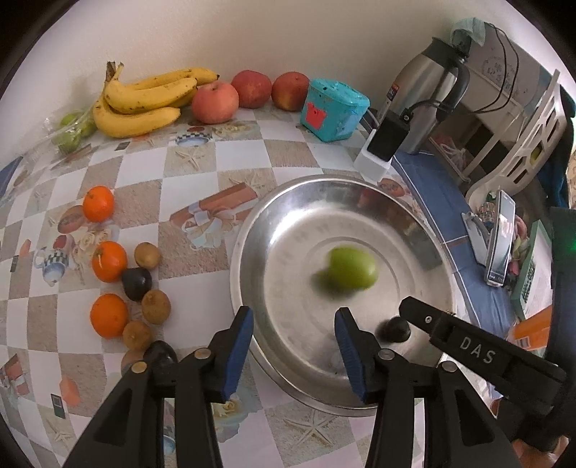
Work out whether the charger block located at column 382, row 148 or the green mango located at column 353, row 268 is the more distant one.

charger block

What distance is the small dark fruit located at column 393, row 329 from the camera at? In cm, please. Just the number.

18.0

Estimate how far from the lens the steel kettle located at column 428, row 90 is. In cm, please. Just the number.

26.5

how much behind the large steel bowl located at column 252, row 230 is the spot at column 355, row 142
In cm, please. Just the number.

16.2

